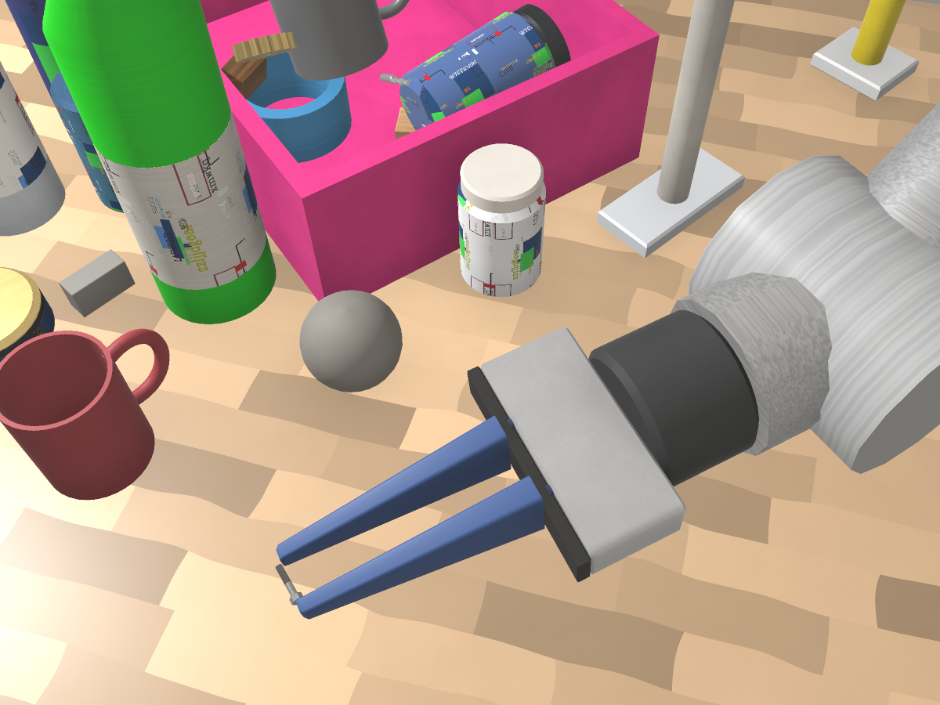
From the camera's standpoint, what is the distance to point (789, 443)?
2.033 feet

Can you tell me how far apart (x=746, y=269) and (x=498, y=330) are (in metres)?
0.301

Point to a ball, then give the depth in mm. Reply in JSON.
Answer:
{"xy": [351, 341], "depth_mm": 599}

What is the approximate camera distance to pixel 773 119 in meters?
0.812

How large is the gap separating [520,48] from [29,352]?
16.11 inches

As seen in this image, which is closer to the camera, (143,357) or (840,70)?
(143,357)

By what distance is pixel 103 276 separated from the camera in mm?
686

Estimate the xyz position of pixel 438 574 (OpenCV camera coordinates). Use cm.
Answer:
(-2.0, 13.7, 57.0)

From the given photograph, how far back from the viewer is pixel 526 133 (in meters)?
0.680

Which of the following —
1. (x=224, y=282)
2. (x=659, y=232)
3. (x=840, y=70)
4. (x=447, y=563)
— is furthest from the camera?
(x=840, y=70)

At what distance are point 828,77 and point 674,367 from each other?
0.595 metres

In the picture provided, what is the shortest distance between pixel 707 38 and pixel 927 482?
32.3cm

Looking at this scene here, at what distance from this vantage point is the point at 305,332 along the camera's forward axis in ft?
2.014

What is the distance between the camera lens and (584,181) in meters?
0.765

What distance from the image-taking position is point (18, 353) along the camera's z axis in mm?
570

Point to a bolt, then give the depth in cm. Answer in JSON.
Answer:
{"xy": [288, 584], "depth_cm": 36.7}

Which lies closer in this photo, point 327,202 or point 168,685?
point 168,685

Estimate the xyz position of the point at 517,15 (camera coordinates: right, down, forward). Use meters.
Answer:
(0.037, -0.260, 0.716)

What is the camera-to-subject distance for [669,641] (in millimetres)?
543
